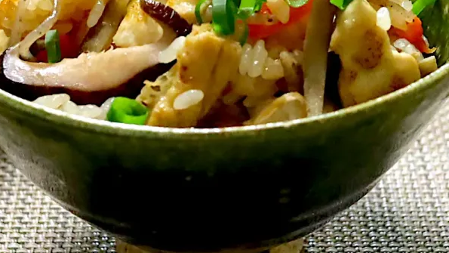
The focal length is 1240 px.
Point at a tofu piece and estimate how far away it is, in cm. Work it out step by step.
Pixel: (368, 56)
Edge pixels: (347, 5), (384, 94)
Size in pixels = sqrt((384 - 347)**2 + (94 - 5)**2) = 96 px
Actual size ~ 2.0 cm
Distance from the camera = focal length * actual size / size in pixels = 1240 * 2.0 / 96 = 25.8 cm
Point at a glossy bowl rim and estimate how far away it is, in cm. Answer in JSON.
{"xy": [195, 132], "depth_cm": 22.8}
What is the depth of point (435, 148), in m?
0.334
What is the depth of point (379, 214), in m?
0.309
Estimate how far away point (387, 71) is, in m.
0.255
